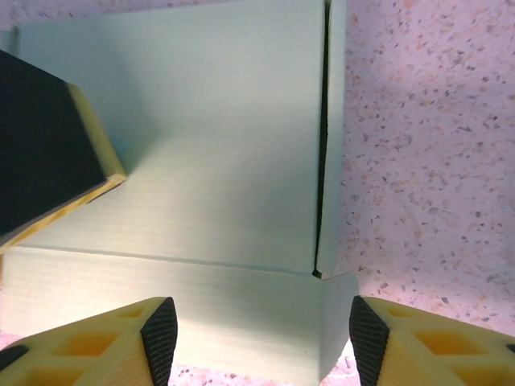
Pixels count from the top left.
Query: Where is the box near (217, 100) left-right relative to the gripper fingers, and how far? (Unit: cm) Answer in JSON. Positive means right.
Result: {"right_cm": -1.8}
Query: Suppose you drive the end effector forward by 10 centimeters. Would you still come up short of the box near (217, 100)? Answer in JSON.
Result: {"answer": false}
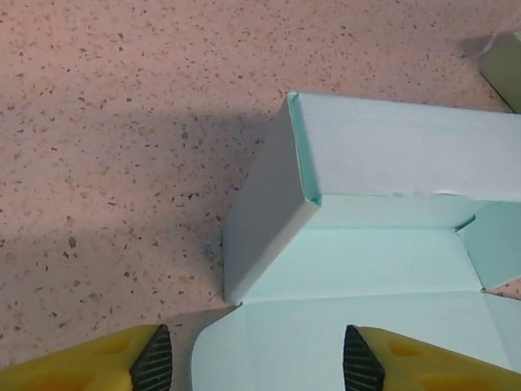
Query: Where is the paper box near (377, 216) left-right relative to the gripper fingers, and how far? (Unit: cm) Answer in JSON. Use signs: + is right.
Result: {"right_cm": 6.6}
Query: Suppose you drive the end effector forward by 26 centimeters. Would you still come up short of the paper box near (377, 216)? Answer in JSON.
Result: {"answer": false}
